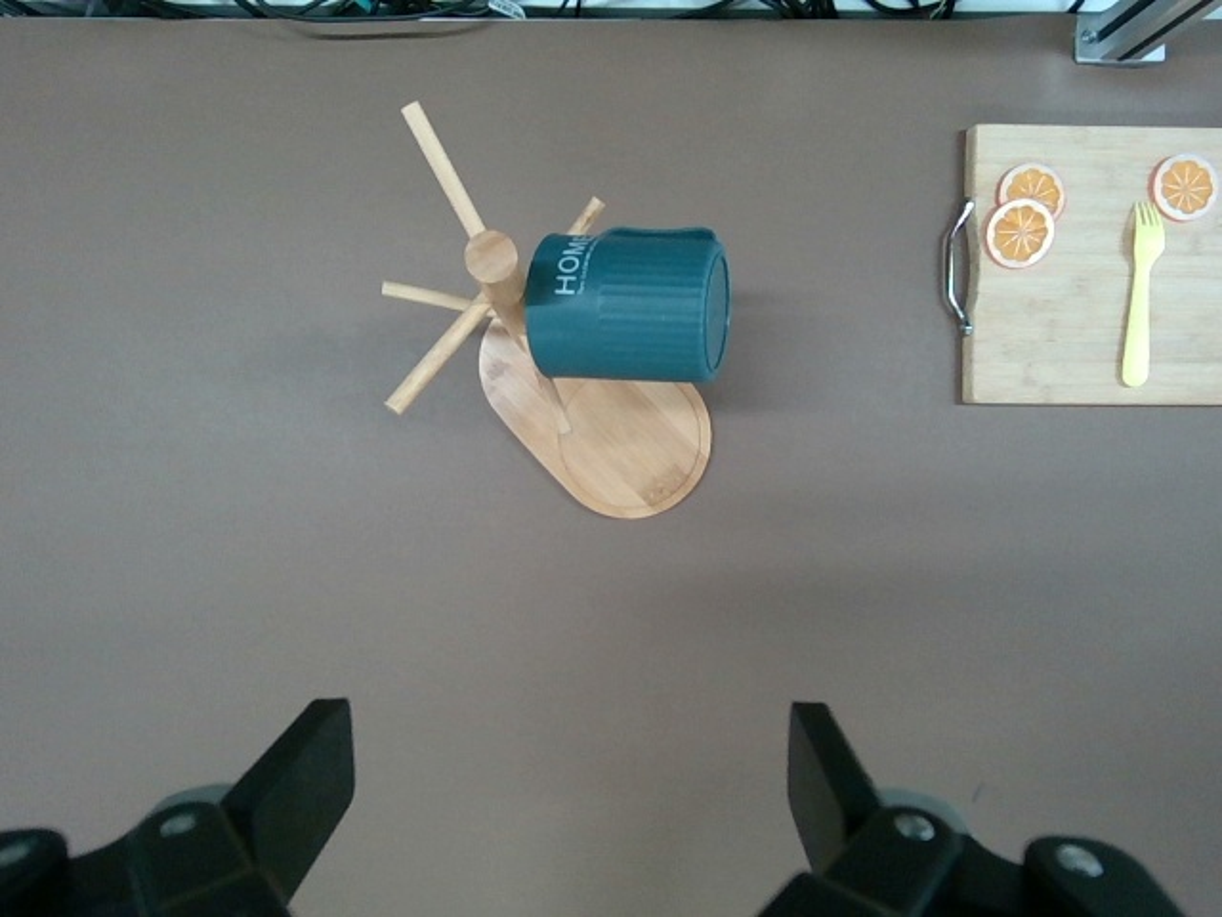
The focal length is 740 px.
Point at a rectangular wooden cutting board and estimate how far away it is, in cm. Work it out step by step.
Pixel: (1045, 344)
Opposite edges: (1092, 127), (1092, 404)
Size in pixels = 404 - 127 = 277 px
Physical size ≈ 23.8 cm
Depth = focal length * physical size / size in pixels = 740 * 23.8 / 277 = 63.6 cm
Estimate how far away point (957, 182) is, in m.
0.643
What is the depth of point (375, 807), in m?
0.636
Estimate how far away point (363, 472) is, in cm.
62.5
